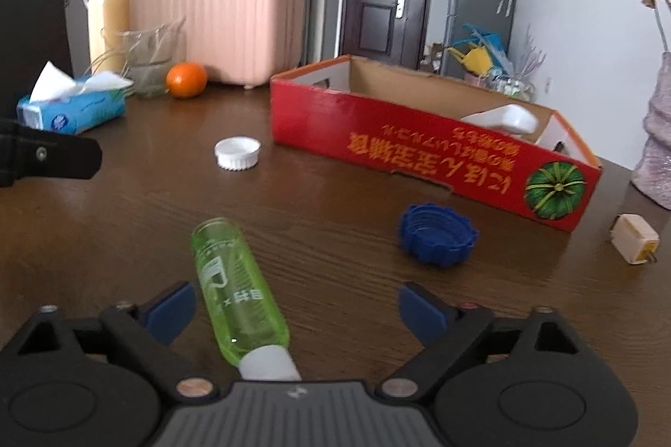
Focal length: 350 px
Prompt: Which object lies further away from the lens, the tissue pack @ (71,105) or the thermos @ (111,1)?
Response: The thermos

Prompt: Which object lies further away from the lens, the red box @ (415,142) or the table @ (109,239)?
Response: The red box

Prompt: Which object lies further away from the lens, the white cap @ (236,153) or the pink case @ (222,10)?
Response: The pink case

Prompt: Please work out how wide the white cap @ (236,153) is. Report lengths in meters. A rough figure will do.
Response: 0.04m

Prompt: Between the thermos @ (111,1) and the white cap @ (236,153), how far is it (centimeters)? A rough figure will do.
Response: 52cm

